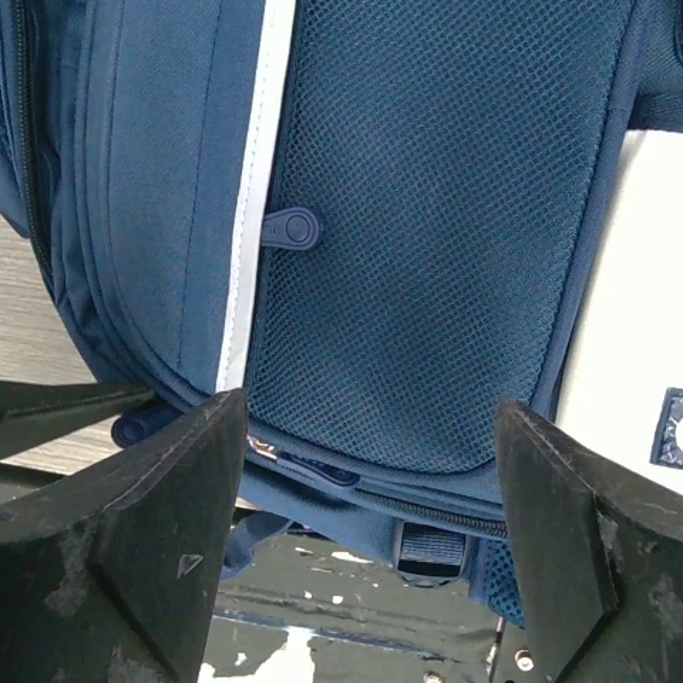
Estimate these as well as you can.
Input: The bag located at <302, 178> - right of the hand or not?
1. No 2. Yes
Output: 1
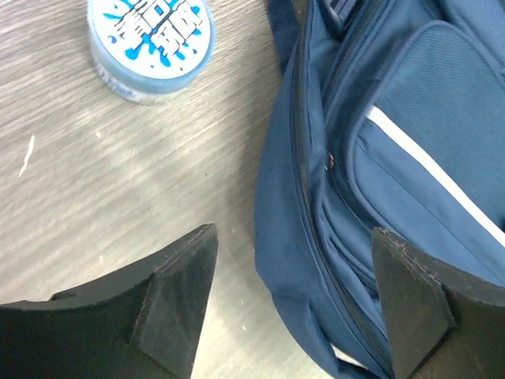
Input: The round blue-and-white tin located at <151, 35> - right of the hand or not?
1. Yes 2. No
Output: 2
